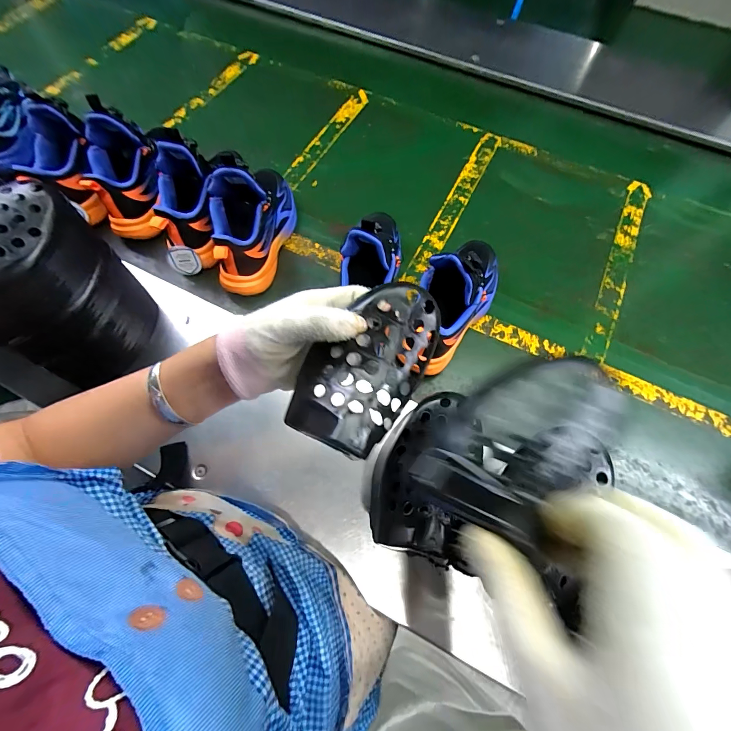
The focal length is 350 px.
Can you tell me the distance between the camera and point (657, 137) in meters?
0.771

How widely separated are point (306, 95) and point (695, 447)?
1010 millimetres

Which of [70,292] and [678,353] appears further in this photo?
[678,353]

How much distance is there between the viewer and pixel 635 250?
625 millimetres

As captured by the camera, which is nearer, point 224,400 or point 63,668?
point 63,668

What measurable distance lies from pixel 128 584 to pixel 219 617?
56mm

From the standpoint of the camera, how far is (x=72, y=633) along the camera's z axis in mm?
165

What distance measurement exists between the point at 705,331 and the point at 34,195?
3.021 ft

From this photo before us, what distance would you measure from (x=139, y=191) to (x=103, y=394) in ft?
1.403

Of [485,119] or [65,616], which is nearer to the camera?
[65,616]

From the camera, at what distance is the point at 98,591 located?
18.7 cm

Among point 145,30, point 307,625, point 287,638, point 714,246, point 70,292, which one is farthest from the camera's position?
point 145,30

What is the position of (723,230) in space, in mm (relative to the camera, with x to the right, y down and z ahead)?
(673, -255, 660)

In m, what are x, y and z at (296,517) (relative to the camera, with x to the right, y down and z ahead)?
(-0.083, 0.183, 0.422)

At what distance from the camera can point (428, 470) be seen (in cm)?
19.0

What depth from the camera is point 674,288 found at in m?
0.601

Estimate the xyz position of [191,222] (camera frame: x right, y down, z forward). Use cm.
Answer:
(-25.8, -21.1, 51.9)

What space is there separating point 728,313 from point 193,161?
0.877 metres

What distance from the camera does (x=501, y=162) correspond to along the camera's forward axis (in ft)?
2.352

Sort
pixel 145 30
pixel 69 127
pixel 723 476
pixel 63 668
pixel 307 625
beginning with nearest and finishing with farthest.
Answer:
pixel 63 668, pixel 307 625, pixel 723 476, pixel 69 127, pixel 145 30

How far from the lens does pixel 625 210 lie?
66.5 cm

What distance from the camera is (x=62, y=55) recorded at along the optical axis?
1.032 metres

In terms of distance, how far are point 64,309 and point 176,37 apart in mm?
901
